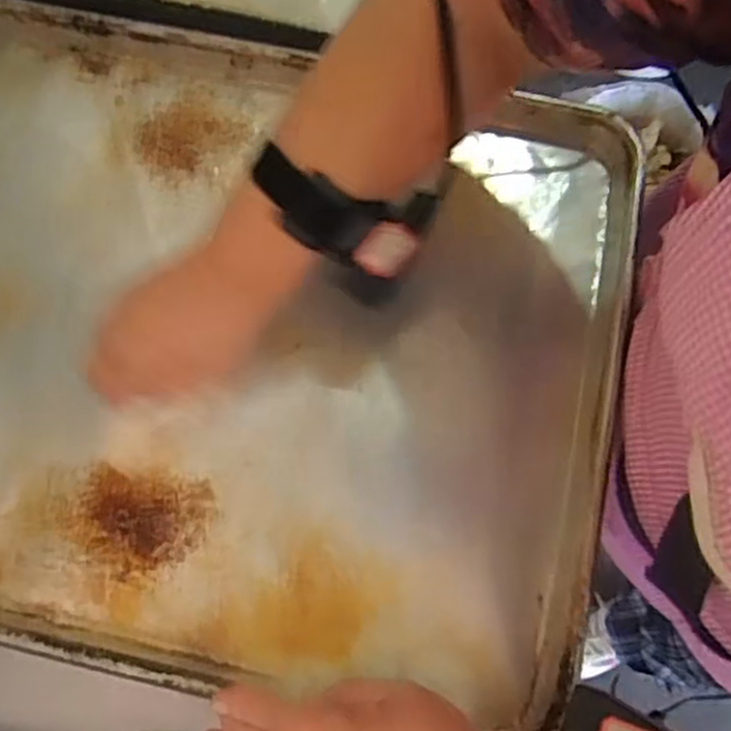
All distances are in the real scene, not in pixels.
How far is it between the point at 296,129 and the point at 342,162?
28 mm

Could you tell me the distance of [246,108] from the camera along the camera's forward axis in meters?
0.513

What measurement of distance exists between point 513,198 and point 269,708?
34.8cm

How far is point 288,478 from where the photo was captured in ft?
1.527

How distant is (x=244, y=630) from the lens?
0.441 m

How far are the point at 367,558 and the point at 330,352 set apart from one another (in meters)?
0.131

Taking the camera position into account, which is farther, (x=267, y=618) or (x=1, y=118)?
(x=1, y=118)

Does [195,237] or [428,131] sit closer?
[428,131]

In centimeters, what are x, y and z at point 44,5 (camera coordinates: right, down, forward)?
(-22.4, -25.1, 49.4)

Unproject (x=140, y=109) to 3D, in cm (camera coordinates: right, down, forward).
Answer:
(-16.2, -18.2, 51.2)

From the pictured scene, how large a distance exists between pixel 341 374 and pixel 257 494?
92 mm

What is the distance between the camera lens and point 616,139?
50.6cm

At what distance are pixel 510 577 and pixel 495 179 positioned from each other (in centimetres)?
25.9

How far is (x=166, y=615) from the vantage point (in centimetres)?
44.0

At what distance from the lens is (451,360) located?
493 mm

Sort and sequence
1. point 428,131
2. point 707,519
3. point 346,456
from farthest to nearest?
1. point 346,456
2. point 428,131
3. point 707,519

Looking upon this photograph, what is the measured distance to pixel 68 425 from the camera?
0.457 meters

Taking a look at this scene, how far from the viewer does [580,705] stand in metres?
0.380

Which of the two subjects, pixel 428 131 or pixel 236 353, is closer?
pixel 428 131

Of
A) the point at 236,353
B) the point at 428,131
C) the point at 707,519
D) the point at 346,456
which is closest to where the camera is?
the point at 707,519

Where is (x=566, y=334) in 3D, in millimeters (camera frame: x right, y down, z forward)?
(128, -21, 495)

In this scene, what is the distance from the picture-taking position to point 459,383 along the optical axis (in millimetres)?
492

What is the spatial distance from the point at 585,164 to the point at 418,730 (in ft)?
1.194
